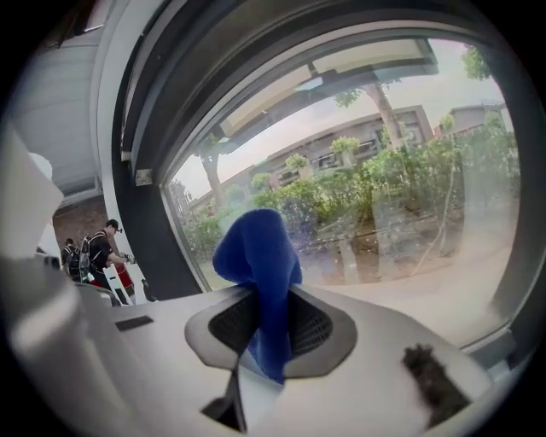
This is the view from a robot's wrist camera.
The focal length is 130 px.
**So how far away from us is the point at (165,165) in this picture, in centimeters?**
20.1 centimeters

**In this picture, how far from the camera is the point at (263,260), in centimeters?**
9.3 centimeters

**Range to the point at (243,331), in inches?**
2.9 inches

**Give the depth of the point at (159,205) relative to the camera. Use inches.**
10.7 inches

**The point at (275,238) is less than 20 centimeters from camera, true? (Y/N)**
Y

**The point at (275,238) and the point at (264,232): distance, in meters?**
0.009 meters

